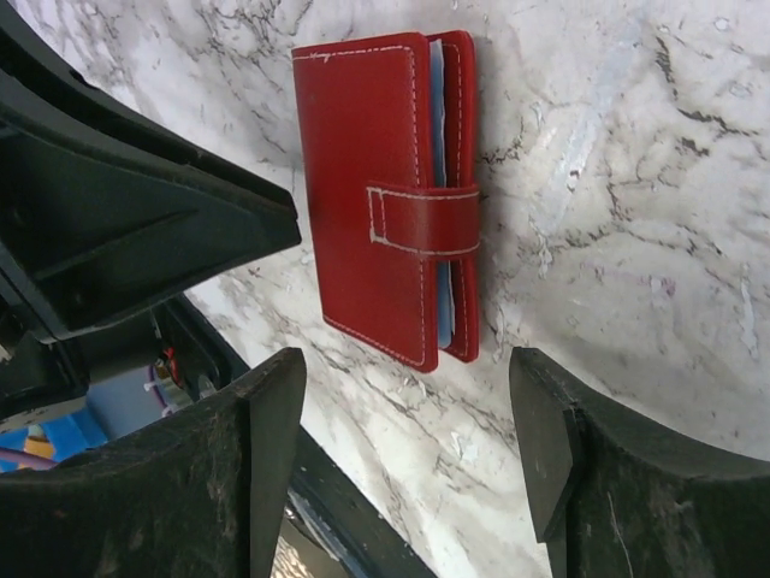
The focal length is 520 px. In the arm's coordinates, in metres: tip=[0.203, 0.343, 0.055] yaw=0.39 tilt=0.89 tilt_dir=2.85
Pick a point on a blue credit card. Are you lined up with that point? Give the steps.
Blue credit card: pixel (437, 84)
Going straight down, the gripper lands at: (479, 322)
Gap right in the image: about -0.009 m
Gap up in the image: about 0.072 m
Image right, in the arm's axes = (cos(yaw), sin(yaw)) = (cos(0.39), sin(0.39)) = (0.925, 0.380)
Image up, in the arm's axes = (-sin(yaw), cos(yaw)) = (-0.380, 0.925)
Move = gap right * image right + gap up * image up = -0.009 * (0.925, 0.380) + 0.072 * (-0.380, 0.925) = (-0.036, 0.063) m
Goal = tip + move = (0.203, 0.343) + (-0.036, 0.063) = (0.167, 0.406) m
Length of the move = sqrt((-0.036)^2 + 0.063^2) = 0.073 m
Lined up (within 0.02 m)? 0.073 >= 0.02, so no
